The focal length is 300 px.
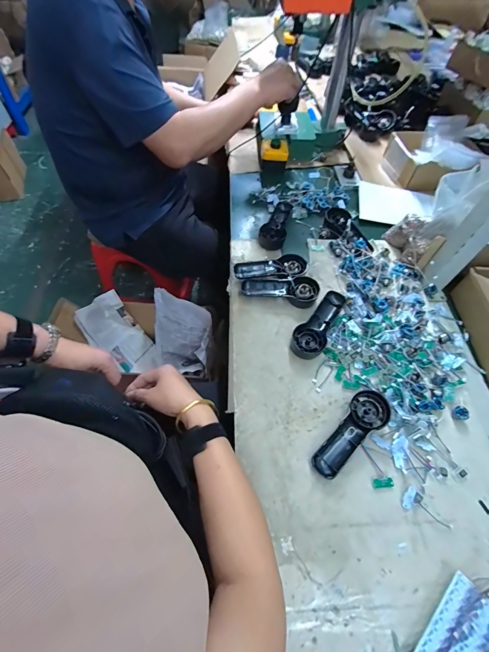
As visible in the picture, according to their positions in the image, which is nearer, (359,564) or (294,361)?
(359,564)

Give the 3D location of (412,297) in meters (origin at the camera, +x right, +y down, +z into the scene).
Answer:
(0.343, -0.059, 0.618)

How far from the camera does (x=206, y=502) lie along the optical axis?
35.8 centimetres

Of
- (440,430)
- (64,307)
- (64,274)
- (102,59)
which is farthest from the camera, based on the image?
(64,274)

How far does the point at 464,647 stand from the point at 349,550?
0.141 metres

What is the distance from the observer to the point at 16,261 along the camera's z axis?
5.343 feet

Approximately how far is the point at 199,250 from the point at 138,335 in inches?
14.96

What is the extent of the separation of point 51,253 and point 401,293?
1.749 meters

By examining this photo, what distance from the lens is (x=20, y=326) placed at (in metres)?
0.418

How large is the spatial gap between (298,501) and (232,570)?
142mm

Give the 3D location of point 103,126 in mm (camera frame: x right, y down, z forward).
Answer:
(-329, -463, 704)

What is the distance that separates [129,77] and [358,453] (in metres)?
0.840

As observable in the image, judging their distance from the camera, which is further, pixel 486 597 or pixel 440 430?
pixel 440 430

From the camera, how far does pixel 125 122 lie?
0.671m

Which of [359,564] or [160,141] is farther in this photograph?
[160,141]

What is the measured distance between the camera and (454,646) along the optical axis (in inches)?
13.46

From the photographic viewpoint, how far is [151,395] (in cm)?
45.8

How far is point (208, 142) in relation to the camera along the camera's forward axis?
0.711 metres

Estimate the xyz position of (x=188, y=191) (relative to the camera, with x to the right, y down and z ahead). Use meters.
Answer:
(-0.190, -0.458, 1.029)

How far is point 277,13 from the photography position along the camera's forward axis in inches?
62.04

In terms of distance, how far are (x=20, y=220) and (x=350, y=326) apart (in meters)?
2.018

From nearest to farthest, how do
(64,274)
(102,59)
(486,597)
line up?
(486,597), (102,59), (64,274)

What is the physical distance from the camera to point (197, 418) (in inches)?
16.46
